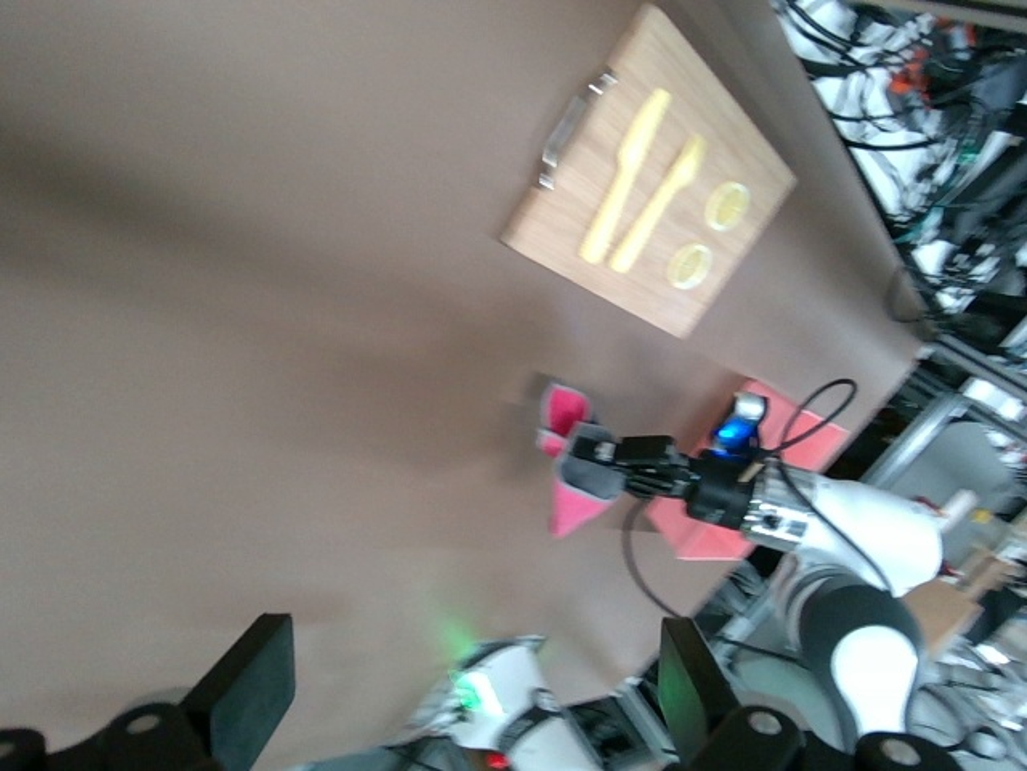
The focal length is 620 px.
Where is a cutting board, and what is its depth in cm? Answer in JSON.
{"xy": [650, 60], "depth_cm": 54.9}
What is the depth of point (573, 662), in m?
1.357
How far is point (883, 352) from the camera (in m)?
1.255
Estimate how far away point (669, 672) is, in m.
0.138
